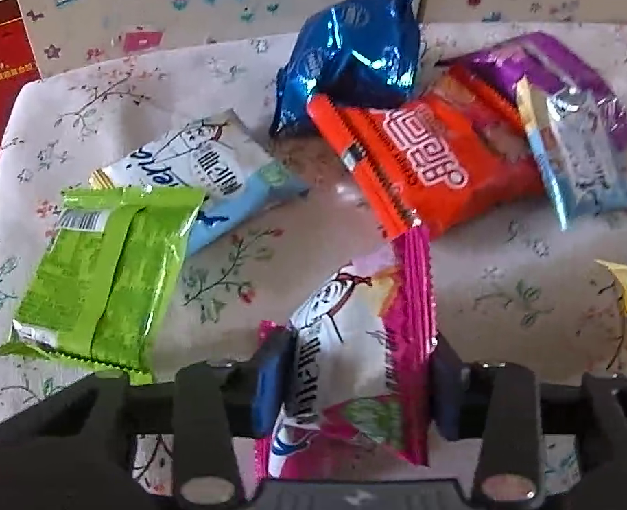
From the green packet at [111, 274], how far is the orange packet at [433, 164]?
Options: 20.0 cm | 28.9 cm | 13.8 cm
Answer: 13.8 cm
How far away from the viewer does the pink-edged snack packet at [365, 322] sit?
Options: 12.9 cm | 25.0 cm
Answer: 12.9 cm
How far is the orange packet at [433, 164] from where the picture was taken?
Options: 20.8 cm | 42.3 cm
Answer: 20.8 cm
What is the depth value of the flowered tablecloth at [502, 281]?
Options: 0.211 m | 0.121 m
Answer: 0.211 m
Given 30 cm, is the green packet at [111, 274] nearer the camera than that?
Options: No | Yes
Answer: Yes
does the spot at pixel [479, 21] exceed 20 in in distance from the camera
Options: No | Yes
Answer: No
